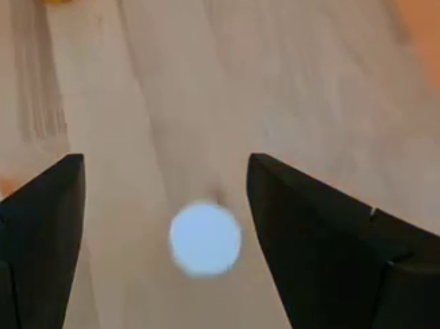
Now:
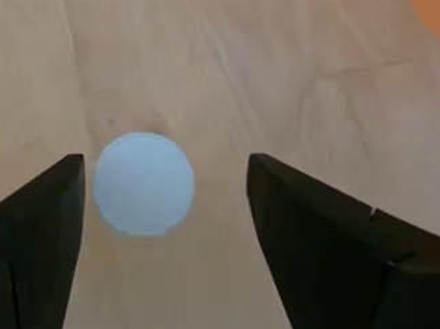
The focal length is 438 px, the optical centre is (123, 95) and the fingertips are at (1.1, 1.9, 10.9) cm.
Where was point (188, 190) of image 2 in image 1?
[234, 243]
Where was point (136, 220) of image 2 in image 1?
[197, 265]
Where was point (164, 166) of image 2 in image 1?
[218, 225]
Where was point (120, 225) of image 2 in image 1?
[186, 268]
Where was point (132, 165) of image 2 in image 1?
[196, 225]
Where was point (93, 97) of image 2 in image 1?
[169, 168]
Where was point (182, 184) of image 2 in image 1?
[230, 239]
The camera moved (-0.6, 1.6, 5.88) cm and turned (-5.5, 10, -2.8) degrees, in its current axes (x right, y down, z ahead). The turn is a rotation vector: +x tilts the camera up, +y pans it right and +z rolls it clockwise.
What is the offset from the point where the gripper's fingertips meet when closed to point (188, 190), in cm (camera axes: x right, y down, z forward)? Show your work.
Match in image 1: (234, 243)
Lens distortion: small
Without the rotation = (234, 243) rotated by (5.5, -10, 2.8) degrees = (148, 197)
Disparity in x = 148 - 188 = -40 px
Pixels from centre = 148 - 123 = 25 px
Depth = (focal length * move right - pixels from centre * move ahead) / disparity = (438 * (-0.6) - 25 * 5.88) / (-40) = (-262.8 - 147) / (-40) = -409.8 / (-40) = 10.2 cm
Right of the camera = (x - centre x) * depth / focal length = (188 - 123) * 10.2 / 438 = 1.5 cm
Down from the camera = (y - centre y) * depth / focal length = (190 - 95) * 10.2 / 438 = 2.2 cm
Offset = (right, down, depth) - fingertips = (1.5, 2.2, 10.2) - (1.1, 1.9, 10.9) = (0.4, 0.3, -0.7) cm
Is that point where the fingertips would close? yes
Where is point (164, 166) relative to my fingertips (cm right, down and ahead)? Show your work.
Match in image 1: (218, 225)
Lens distortion: small
Without the rotation = (218, 225) rotated by (5.5, -10, 2.8) degrees = (134, 181)
Disparity in x = 134 - 164 = -30 px
Pixels from centre = 134 - 123 = 11 px
Depth = (focal length * move right - pixels from centre * move ahead) / disparity = (438 * (-0.6) - 11 * 5.88) / (-30) = (-262.8 - 64.68) / (-30) = -327.48 / (-30) = 10.9 cm
Right of the camera = (x - centre x) * depth / focal length = (164 - 123) * 10.9 / 438 = 1.0 cm
Down from the camera = (y - centre y) * depth / focal length = (166 - 95) * 10.9 / 438 = 1.8 cm
Offset = (right, down, depth) - fingertips = (1.0, 1.8, 10.9) - (1.1, 1.9, 10.9) = (-0.1, -0.1, 0.0) cm
Is that point where the fingertips would close? yes
